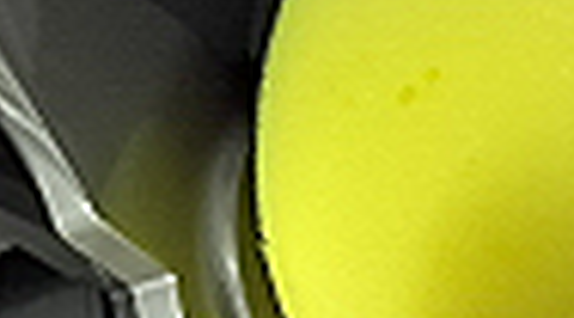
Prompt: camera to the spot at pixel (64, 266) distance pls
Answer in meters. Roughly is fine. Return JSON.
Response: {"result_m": 0.14}

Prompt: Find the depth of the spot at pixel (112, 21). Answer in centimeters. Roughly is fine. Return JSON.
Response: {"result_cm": 15}

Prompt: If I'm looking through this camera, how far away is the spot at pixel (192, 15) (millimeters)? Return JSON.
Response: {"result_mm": 280}

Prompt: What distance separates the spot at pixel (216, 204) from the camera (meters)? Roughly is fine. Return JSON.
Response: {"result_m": 0.14}

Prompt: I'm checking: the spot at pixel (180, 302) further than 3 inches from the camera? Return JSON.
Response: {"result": true}

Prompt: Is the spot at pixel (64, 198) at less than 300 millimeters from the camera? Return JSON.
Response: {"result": true}

